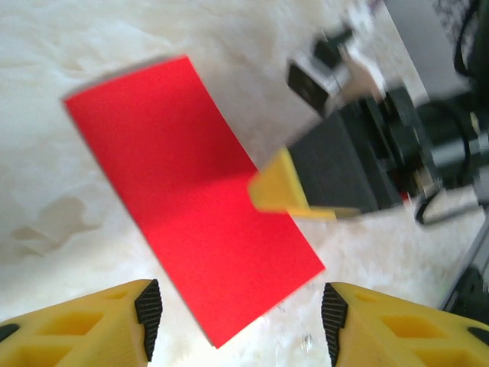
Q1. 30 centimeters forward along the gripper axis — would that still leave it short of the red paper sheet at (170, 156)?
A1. no

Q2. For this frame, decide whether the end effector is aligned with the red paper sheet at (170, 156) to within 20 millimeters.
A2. no

